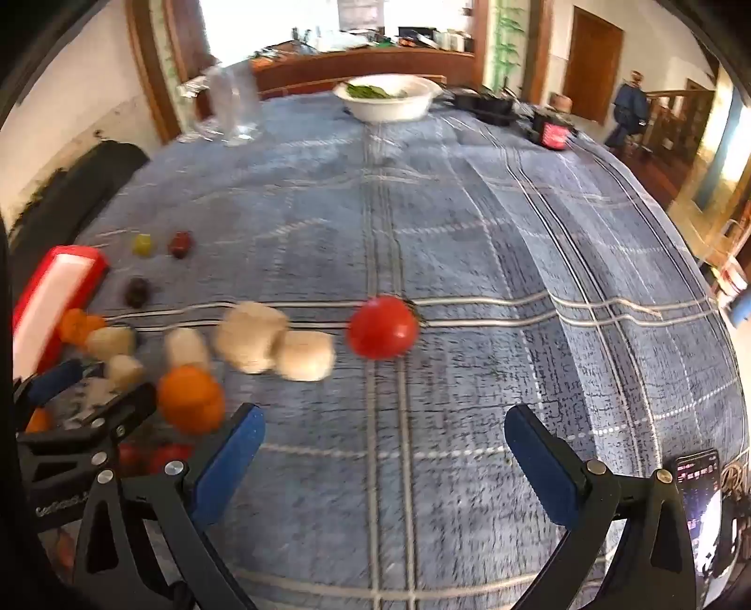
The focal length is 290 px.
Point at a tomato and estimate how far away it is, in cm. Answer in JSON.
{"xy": [384, 327], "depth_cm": 13.4}
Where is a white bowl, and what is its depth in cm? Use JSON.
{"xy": [400, 104], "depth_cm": 29.7}
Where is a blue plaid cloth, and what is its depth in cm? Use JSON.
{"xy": [559, 293], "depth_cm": 16.4}
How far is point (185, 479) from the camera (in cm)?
5.6
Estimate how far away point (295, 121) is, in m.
0.383
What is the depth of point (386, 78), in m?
0.336
